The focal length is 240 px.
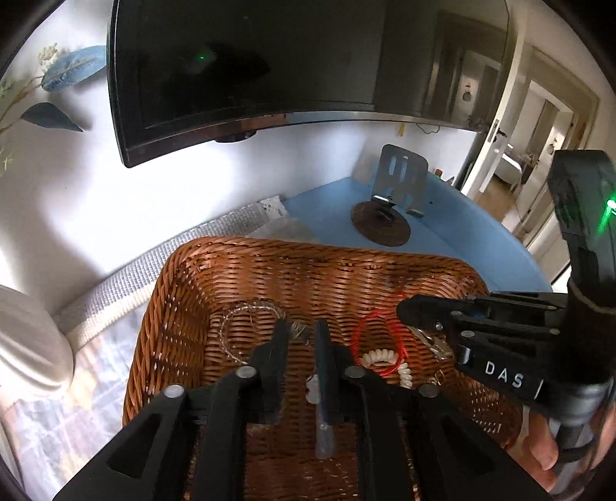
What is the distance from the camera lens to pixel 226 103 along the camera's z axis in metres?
0.094

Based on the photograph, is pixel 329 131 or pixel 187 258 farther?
pixel 329 131

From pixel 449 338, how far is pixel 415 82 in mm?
239

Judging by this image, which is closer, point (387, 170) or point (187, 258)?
point (187, 258)

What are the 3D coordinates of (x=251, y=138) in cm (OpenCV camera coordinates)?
(-5.5, -13.4, 22.8)

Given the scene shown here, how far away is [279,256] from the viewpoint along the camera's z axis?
0.187 meters

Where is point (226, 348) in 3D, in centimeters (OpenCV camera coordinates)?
(-5.9, 6.8, 17.1)

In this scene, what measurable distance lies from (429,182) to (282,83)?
30.2 cm

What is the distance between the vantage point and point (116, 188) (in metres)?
0.156

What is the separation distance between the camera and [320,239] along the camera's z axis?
29.1 cm

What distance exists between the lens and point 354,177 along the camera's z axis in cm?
42.2

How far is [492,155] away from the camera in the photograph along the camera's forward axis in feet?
3.811

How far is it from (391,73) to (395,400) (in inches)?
8.97

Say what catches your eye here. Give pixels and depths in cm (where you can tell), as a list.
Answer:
- round blue table (454, 231): 31.9 cm
- open doorway (539, 154)
- white cloth (127, 285): 19.4 cm
- brown wicker basket (270, 266): 19.1 cm
- clear beaded chain (246, 312)
- black TV (270, 77): 9.7 cm

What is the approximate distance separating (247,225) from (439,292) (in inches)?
8.77

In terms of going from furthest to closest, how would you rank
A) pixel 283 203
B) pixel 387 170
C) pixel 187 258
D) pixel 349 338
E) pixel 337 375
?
pixel 283 203 > pixel 387 170 > pixel 349 338 > pixel 187 258 > pixel 337 375

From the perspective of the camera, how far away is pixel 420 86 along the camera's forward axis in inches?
7.16

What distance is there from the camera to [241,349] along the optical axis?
0.173m
